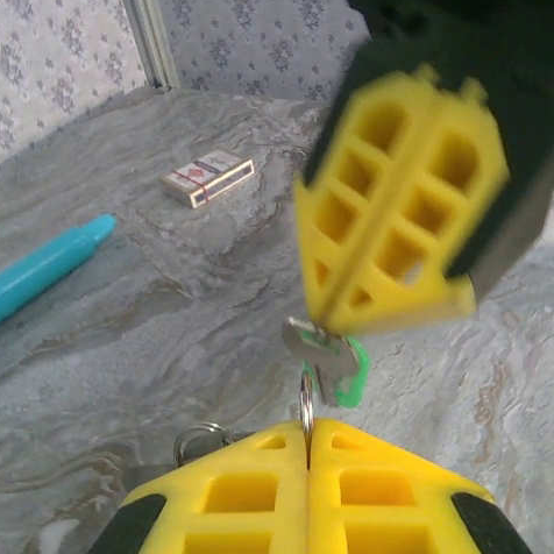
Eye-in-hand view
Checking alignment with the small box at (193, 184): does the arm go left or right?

Should be left.

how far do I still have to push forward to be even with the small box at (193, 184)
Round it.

Close to 40 centimeters.

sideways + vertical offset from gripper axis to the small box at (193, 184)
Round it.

Move the gripper 12 centimeters to the left and 5 centimeters down.

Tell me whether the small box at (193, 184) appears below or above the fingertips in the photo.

The small box at (193, 184) appears above the fingertips in the photo.

